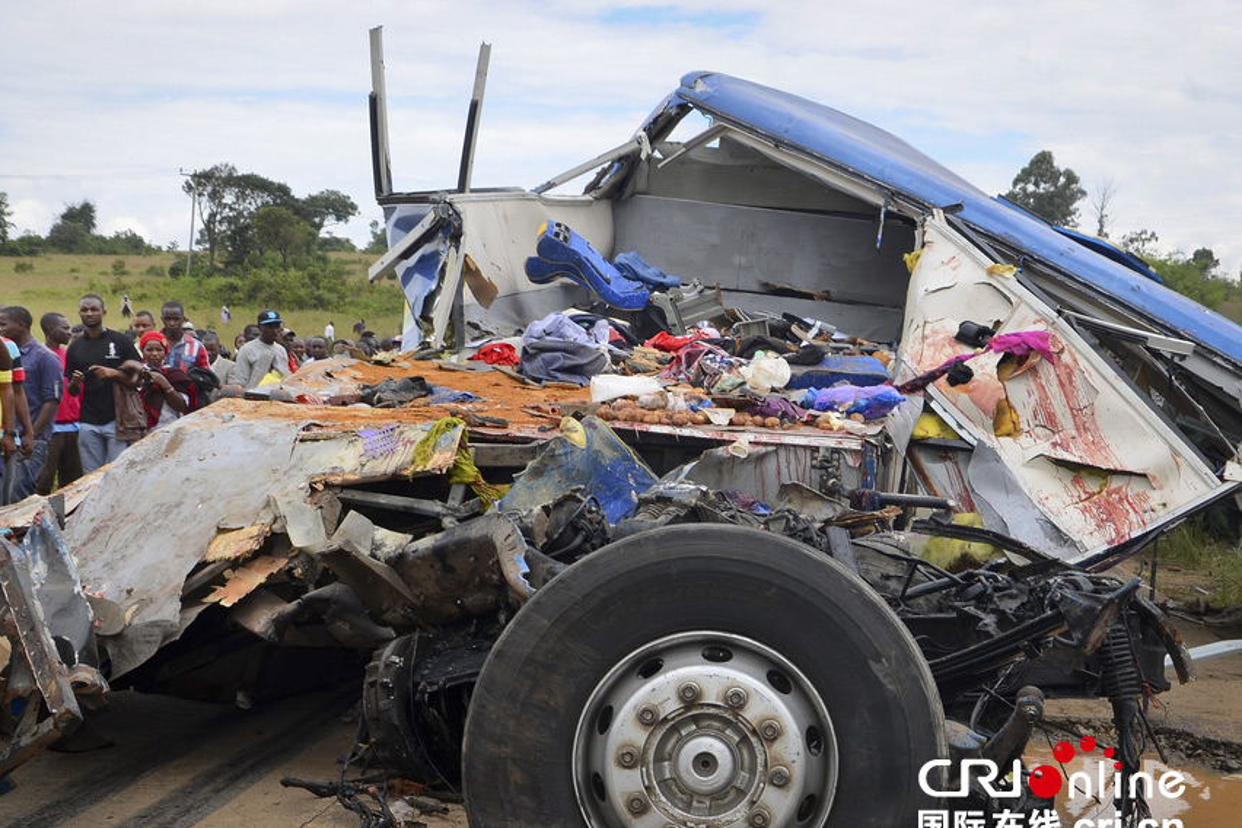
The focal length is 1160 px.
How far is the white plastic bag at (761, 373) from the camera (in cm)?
682.0
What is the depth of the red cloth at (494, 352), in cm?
814.1
